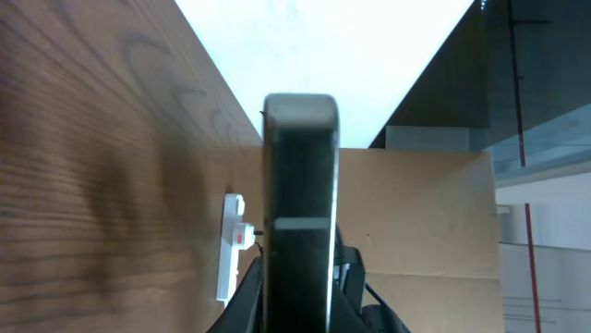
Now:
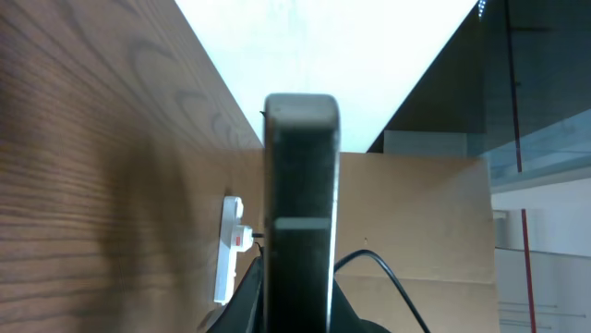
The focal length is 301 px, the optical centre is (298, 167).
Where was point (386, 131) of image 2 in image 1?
[388, 127]
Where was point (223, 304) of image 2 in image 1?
[225, 303]
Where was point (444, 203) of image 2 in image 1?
[447, 198]
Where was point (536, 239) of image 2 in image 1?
[539, 233]
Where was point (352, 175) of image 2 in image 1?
[354, 171]
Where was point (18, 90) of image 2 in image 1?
[7, 85]
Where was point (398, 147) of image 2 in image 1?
[401, 142]
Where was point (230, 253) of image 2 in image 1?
[232, 251]
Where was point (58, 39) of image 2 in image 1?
[48, 33]
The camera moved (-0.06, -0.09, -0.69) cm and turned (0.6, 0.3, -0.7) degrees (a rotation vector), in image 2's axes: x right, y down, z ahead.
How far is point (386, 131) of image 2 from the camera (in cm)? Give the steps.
In image 1: (388, 127)
Lens distortion: small
With the camera's turn undone = (388, 127) rotated by (-0.6, -0.3, 0.7) degrees = (387, 131)
Disparity in x = 387 - 386 = 1 px, too small to triangulate
Depth ~ 106.4 cm
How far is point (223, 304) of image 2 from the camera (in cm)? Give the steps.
In image 1: (225, 303)
Lens distortion: small
With the camera's turn undone = (225, 303) rotated by (-0.6, -0.3, 0.7) degrees = (221, 306)
Disparity in x = 221 - 223 = -2 px, too small to triangulate
Depth ~ 60.8 cm
